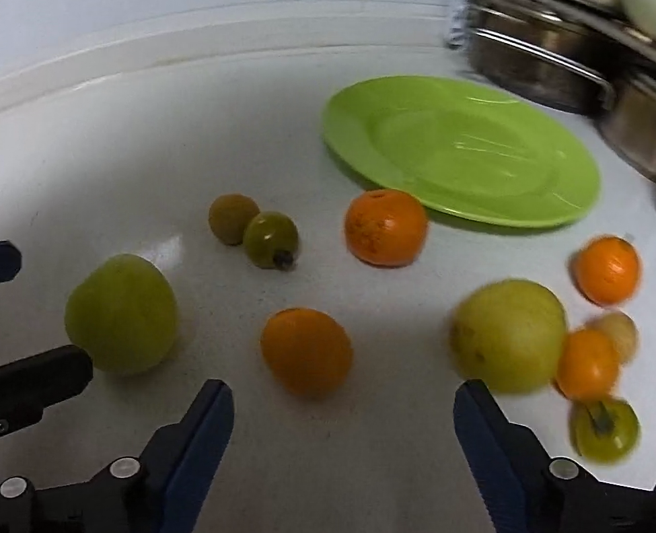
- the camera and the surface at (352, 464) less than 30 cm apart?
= yep
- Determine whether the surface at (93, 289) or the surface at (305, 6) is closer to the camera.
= surface at (93, 289)
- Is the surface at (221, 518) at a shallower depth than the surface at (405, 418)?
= yep
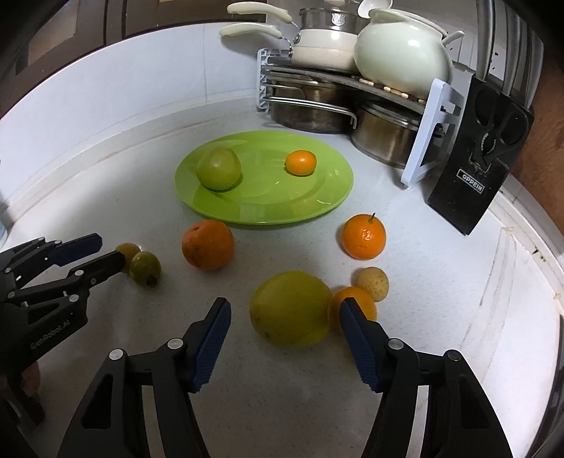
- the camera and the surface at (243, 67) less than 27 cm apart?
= nope
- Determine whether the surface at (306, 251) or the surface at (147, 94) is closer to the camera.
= surface at (306, 251)
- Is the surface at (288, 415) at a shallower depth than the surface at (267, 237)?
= yep
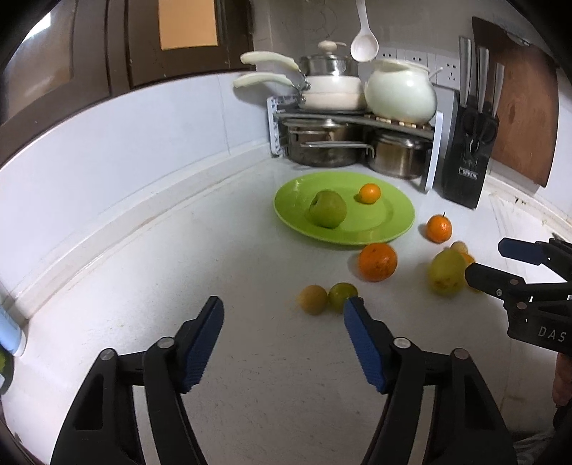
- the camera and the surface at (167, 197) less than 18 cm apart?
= nope
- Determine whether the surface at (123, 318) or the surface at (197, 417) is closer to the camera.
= surface at (197, 417)
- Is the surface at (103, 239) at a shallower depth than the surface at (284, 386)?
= nope
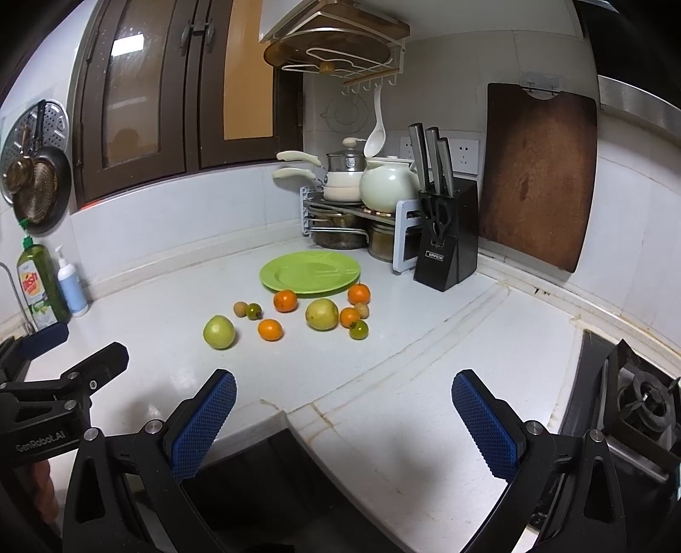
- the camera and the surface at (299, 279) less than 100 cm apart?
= yep
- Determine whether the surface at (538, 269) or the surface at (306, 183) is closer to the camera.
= surface at (538, 269)
